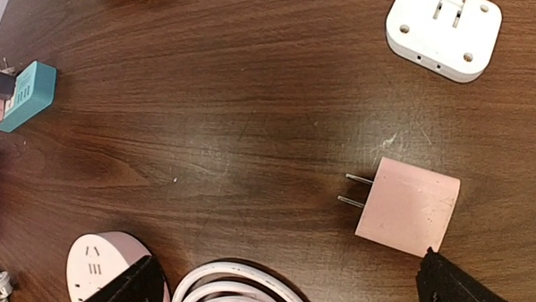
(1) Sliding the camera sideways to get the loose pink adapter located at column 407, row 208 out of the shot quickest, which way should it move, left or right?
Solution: left
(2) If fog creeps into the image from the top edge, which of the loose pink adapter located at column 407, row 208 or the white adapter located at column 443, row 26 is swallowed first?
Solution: the white adapter
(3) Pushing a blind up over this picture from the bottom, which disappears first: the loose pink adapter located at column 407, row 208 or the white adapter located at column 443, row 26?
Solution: the loose pink adapter
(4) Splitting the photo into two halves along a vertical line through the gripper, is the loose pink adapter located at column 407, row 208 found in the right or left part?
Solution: right
